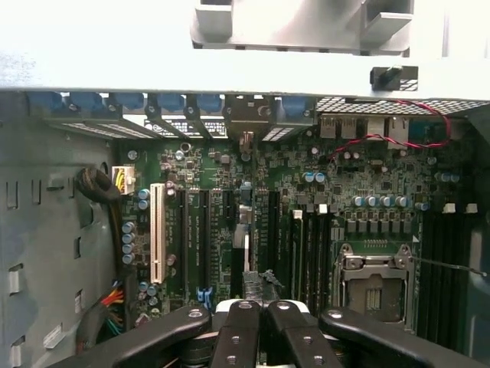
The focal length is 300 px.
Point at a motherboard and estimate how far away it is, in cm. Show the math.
Pixel: (298, 211)
Edge pixels: (122, 217), (421, 225)
Size in pixels = √((421 - 122)² + (225 - 217)²) = 299 px
Physical size ≈ 27.3 cm
Distance = focal length × physical size / size in pixels = 300 × 27.3 / 299 = 27.4 cm
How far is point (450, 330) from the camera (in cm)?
28.1
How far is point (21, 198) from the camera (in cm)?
15.4
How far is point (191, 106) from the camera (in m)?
0.156
